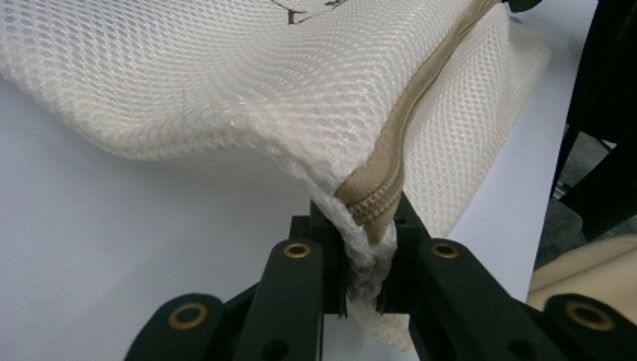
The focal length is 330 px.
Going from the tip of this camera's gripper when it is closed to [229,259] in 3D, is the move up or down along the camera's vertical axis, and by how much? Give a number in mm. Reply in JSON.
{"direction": "down", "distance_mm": 27}

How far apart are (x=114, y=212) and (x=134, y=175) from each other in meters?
0.020

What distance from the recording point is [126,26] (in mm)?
160

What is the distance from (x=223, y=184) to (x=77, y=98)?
67 millimetres

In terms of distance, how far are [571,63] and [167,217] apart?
1.187ft

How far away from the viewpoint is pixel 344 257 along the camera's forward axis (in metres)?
0.083

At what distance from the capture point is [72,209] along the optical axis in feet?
0.455

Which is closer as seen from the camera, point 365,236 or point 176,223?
point 365,236

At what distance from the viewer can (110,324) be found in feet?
0.396

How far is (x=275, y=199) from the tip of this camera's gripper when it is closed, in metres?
0.058

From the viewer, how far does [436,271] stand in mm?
64

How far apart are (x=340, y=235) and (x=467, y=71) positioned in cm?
14.9

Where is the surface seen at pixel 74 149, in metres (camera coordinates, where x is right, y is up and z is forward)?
(-0.116, 0.015, 0.153)

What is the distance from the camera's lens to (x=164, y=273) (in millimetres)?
133

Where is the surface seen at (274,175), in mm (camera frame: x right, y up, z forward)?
(-23, 3, 170)

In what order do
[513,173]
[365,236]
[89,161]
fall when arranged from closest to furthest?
[365,236]
[89,161]
[513,173]

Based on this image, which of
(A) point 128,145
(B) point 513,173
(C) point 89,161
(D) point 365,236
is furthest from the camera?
(B) point 513,173

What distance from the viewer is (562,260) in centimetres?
21.6

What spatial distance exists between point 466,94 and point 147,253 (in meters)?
0.176

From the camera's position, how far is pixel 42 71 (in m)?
0.115

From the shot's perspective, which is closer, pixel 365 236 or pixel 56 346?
pixel 365 236

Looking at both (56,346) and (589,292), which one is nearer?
(56,346)

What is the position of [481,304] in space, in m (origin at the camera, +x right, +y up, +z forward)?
(0.028, -0.021, 0.056)

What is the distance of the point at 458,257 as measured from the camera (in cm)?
6.9

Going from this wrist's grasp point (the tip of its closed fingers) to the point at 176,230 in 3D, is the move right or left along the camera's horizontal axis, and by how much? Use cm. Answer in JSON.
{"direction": "left", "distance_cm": 7.2}

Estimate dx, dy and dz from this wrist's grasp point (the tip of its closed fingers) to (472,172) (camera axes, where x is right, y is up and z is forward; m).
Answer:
(0.070, 0.012, 0.054)

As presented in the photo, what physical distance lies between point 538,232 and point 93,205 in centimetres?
23.4
